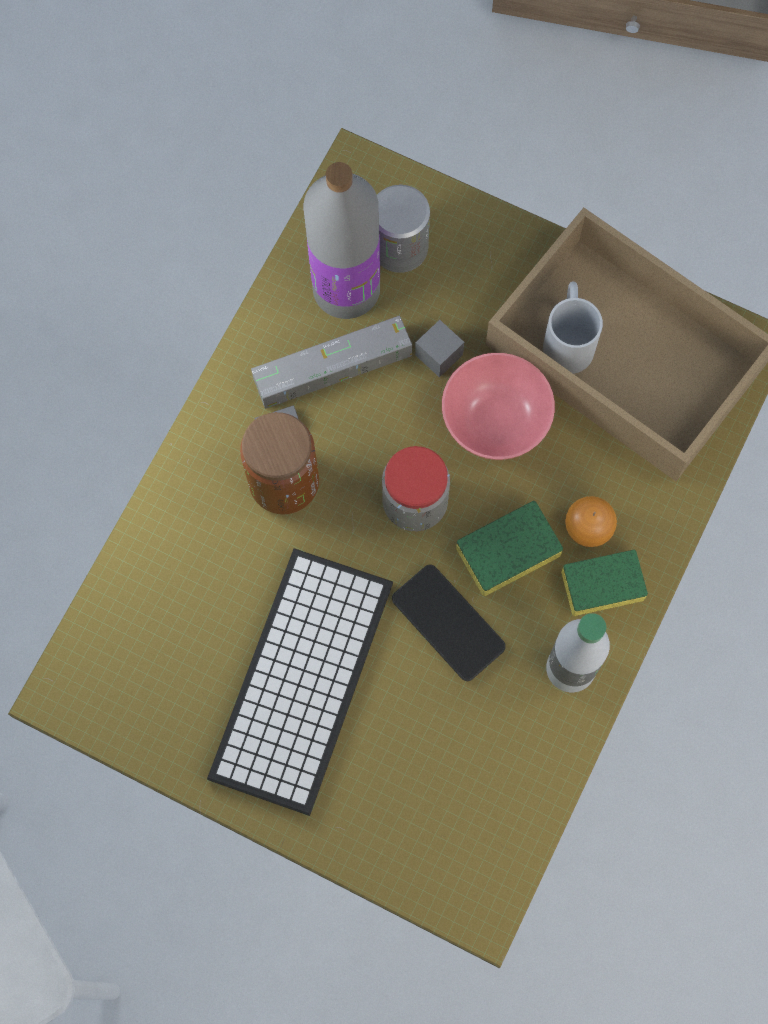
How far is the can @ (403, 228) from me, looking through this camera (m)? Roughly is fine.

2.1

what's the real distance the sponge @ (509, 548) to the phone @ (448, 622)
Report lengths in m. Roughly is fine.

0.1

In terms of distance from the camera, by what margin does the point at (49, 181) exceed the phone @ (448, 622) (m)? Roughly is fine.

1.2

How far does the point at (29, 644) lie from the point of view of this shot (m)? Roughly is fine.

3.0

